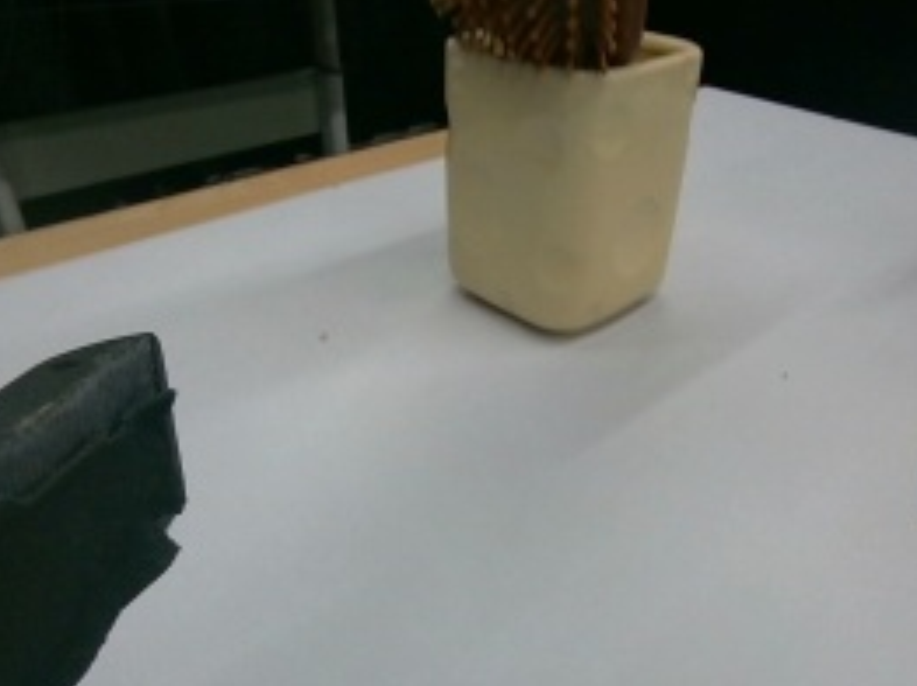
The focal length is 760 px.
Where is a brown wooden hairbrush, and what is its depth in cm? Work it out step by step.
Pixel: (558, 19)
Endpoints: (453, 21), (642, 21)
Size in the image = 642 - 453 = 189 px
Physical size ≈ 7.0 cm
Distance = focal length · physical size / size in the image = 760 · 7.0 / 189 = 28.1 cm
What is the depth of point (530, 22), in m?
0.262
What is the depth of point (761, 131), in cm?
59.0
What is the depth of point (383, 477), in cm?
25.5
